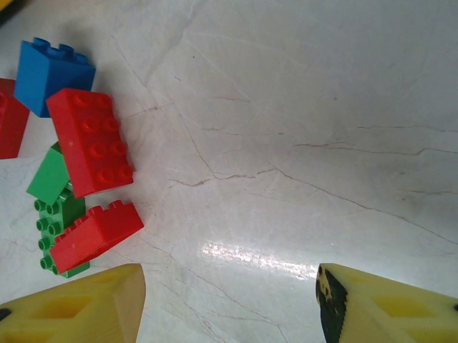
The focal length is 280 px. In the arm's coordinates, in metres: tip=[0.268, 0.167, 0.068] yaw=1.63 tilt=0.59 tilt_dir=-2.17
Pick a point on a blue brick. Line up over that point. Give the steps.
Blue brick: pixel (54, 75)
Going straight down, the gripper lands at: (282, 229)
Gap right in the image ≈ -0.134 m
Gap up in the image ≈ 0.087 m
Image right, in the arm's axes = (cos(yaw), sin(yaw)) = (cos(1.63), sin(1.63)) = (-0.059, 0.998)
Image up, in the arm's axes = (-sin(yaw), cos(yaw)) = (-0.998, -0.059)
Move = gap right × image right + gap up × image up = -0.134 × (-0.059, 0.998) + 0.087 × (-0.998, -0.059) = (-0.079, -0.139) m
New position = tip + move = (0.268, 0.167) + (-0.079, -0.139) = (0.189, 0.028) m
Distance to move = √((-0.079)² + (-0.139)²) = 0.160 m
Already lined up (within 0.02 m)? 0.160 ≥ 0.02, so no
